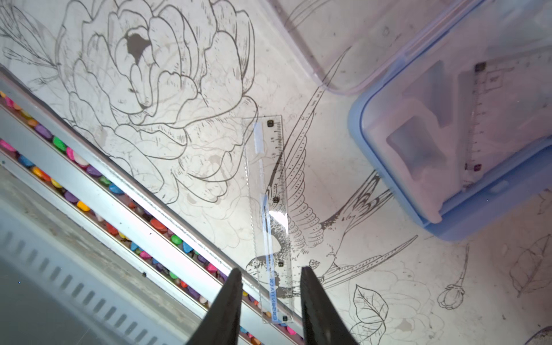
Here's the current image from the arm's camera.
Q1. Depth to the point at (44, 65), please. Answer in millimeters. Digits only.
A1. 128

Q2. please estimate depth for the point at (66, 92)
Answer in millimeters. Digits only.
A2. 131

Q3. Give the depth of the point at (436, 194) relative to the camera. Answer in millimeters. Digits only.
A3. 119

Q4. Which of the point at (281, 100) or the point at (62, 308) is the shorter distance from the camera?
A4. point at (281, 100)

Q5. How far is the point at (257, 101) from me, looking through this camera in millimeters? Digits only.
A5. 125

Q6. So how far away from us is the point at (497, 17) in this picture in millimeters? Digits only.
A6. 107

